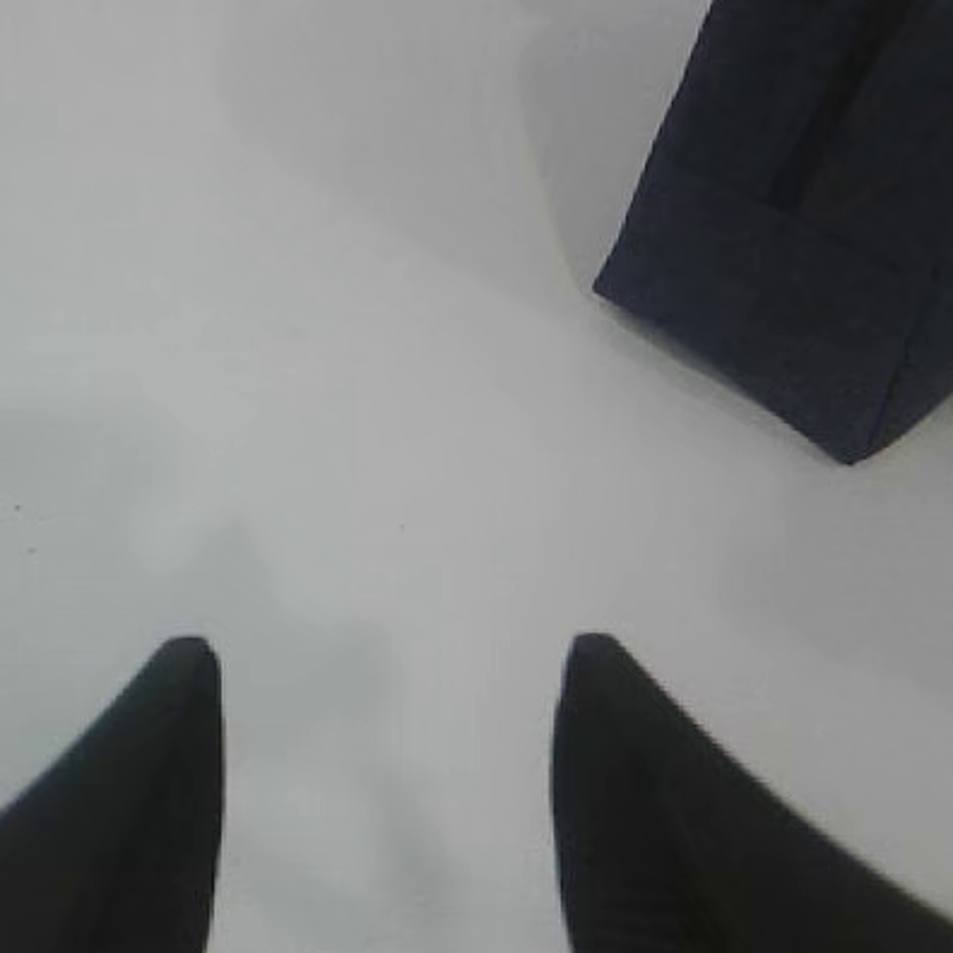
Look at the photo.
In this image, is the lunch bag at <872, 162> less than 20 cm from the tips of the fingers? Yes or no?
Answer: No
